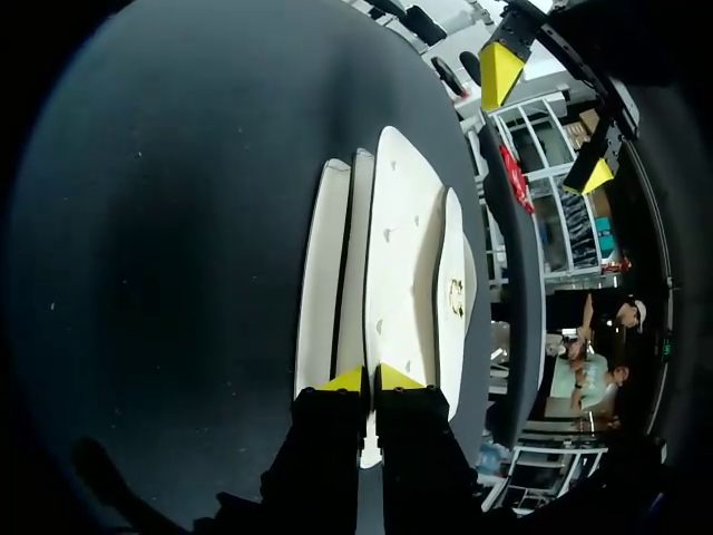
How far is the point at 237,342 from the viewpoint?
11.2cm

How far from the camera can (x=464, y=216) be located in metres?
0.35

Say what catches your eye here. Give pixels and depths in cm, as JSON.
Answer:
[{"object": "bag", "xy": [400, 256], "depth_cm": 12.8}]

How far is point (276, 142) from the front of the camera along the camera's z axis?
13.9 cm

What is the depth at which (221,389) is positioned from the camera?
9.9 cm

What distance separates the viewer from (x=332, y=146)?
0.17 metres

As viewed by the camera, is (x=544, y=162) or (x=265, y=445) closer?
(x=265, y=445)

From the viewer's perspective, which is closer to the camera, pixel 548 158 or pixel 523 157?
pixel 548 158

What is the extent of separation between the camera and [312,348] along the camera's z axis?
134mm

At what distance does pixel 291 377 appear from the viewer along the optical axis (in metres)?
0.13

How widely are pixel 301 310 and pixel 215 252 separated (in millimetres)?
63

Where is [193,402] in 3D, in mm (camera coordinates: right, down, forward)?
(-94, 67, 86)

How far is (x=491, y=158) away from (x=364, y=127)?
938 millimetres

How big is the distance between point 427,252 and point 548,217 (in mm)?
3461

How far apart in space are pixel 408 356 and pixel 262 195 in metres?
0.13

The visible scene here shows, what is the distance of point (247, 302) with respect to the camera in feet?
0.39

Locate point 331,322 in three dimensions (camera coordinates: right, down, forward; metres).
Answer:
(-0.023, 0.027, 0.137)

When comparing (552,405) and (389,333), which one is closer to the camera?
(389,333)
